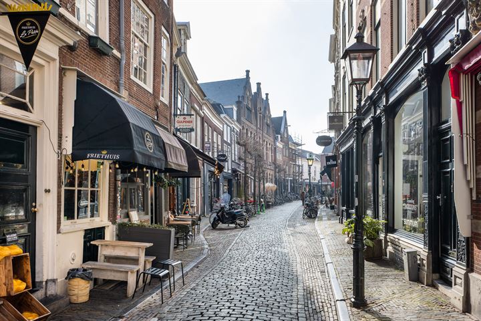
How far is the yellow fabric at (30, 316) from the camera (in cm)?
482.8
